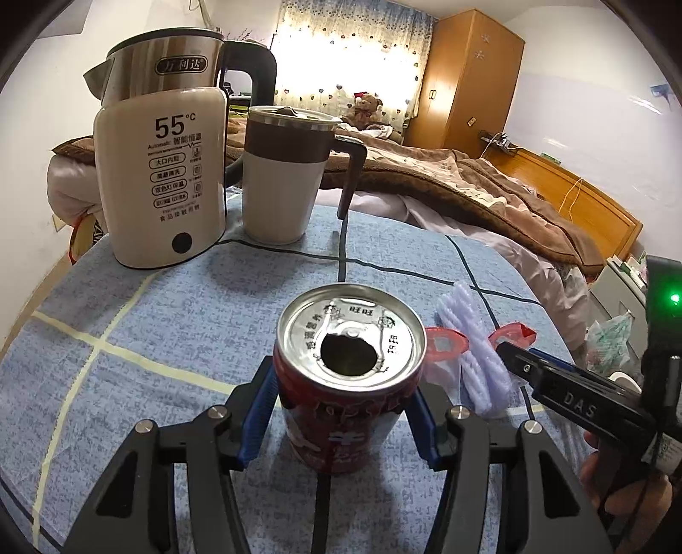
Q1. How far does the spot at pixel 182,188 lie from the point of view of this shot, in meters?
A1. The spot at pixel 182,188 sits about 0.178 m away.

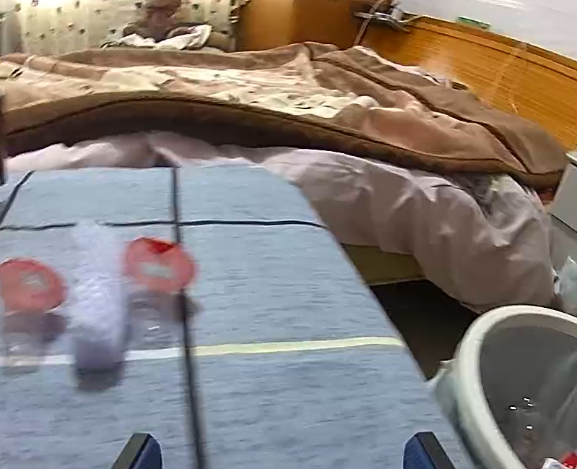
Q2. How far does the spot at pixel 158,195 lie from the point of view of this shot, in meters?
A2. The spot at pixel 158,195 sits about 0.402 m away.

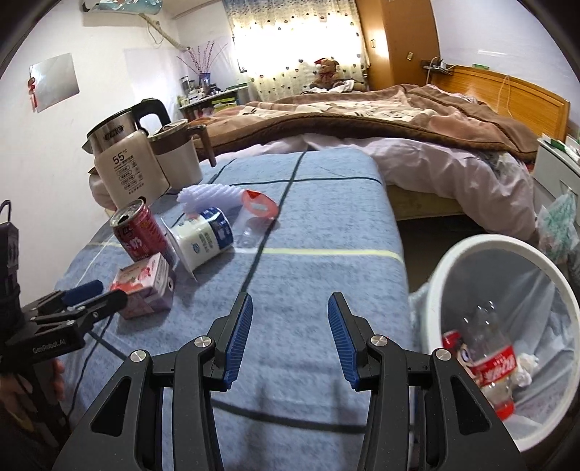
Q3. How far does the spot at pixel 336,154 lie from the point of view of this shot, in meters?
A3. The spot at pixel 336,154 sits about 0.388 m away.

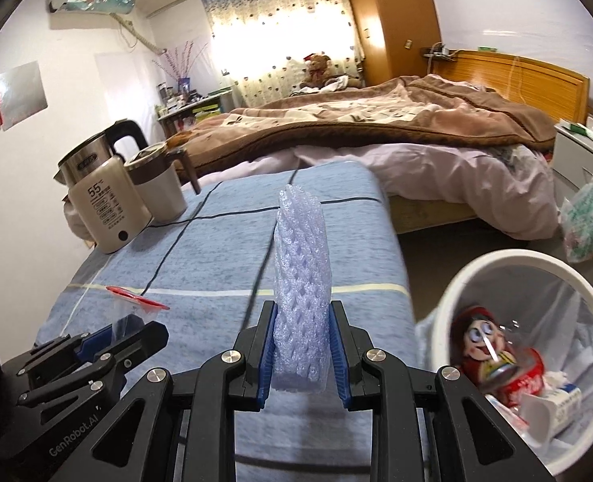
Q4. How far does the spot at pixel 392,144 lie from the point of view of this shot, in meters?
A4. The spot at pixel 392,144 sits about 0.548 m away.

